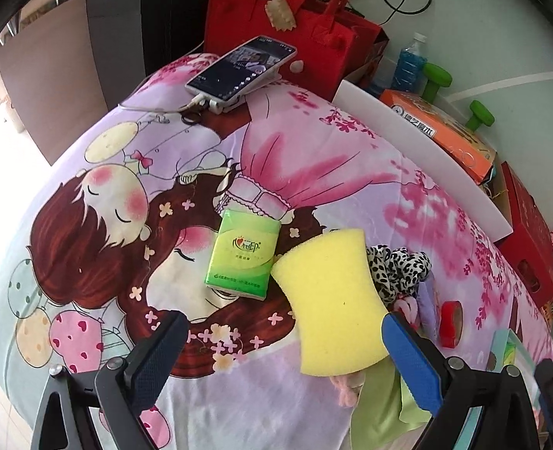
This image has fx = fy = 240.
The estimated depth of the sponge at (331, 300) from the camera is 15cm.
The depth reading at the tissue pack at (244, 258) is 18cm.
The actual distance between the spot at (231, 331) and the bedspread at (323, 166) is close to 20cm.
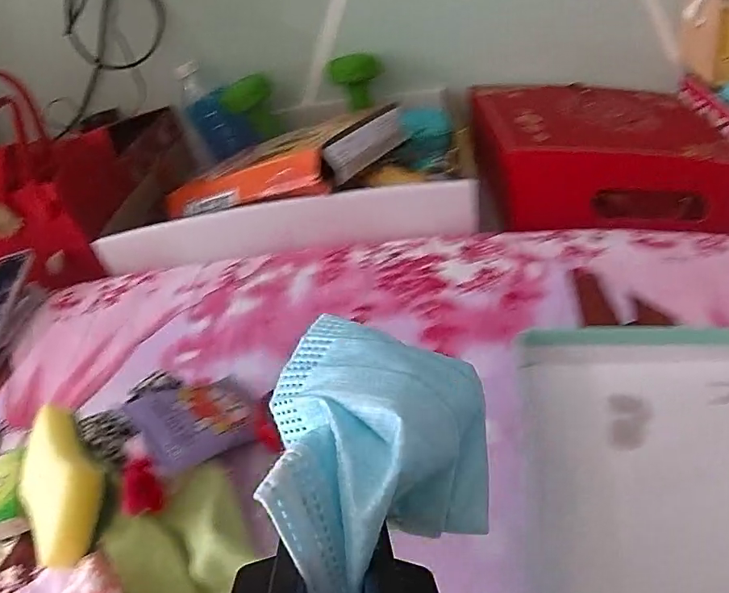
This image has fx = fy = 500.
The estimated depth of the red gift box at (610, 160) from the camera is 47cm.
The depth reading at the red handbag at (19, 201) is 50cm.
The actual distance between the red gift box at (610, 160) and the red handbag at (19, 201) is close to 68cm.
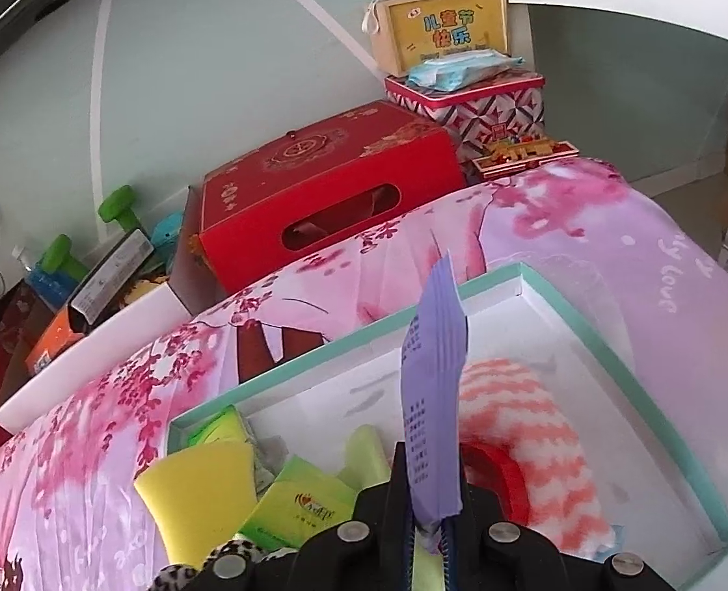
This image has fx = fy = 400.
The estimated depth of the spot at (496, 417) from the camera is 16cm.
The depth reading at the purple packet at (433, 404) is 8cm.
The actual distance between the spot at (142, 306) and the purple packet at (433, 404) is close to 43cm.
